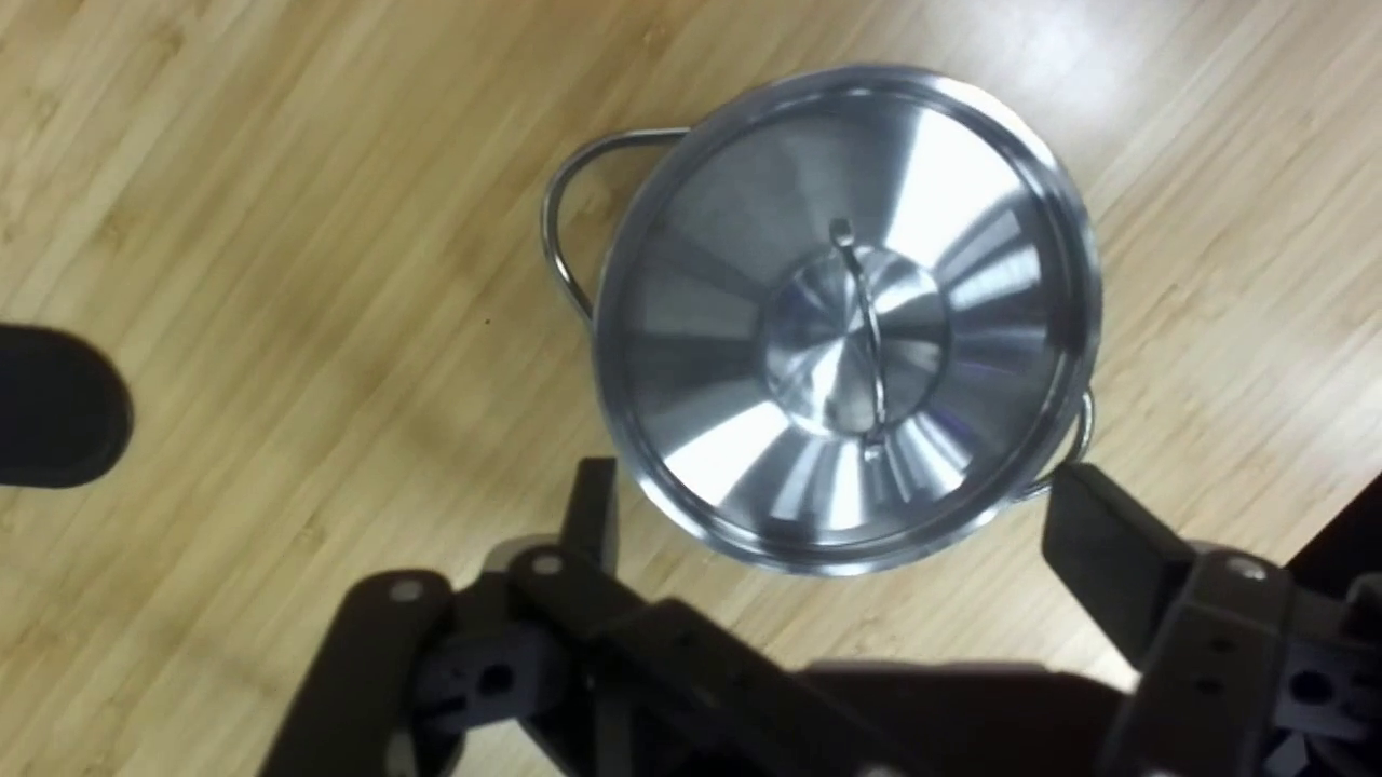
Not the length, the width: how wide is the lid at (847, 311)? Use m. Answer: 0.114 metres
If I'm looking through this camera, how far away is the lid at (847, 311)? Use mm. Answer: 179 millimetres
